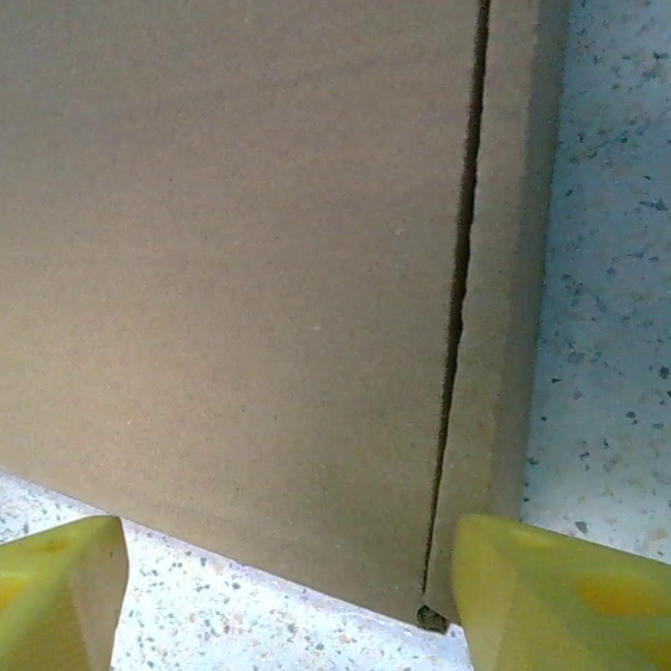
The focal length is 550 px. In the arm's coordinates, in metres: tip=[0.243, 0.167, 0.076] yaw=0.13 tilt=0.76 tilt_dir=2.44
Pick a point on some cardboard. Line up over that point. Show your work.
Cardboard: at (164, 250)
Going straight down, the gripper lands at: (346, 517)
Gap right in the picture: about -0.051 m
Gap up in the picture: about 0.063 m
Picture right, in the arm's axes = (cos(yaw), sin(yaw)) = (cos(0.13), sin(0.13)) = (0.992, 0.130)
Picture up, in the arm's axes = (-sin(yaw), cos(yaw)) = (-0.130, 0.992)
Move = gap right * picture right + gap up * picture up = -0.051 * (0.992, 0.130) + 0.063 * (-0.130, 0.992) = (-0.059, 0.056) m
Target = tip + move = (0.243, 0.167) + (-0.059, 0.056) = (0.184, 0.223) m
Distance to move = sqrt((-0.059)^2 + 0.056^2) = 0.081 m
Already lined up (within 0.02 m)? 0.081 >= 0.02, so no
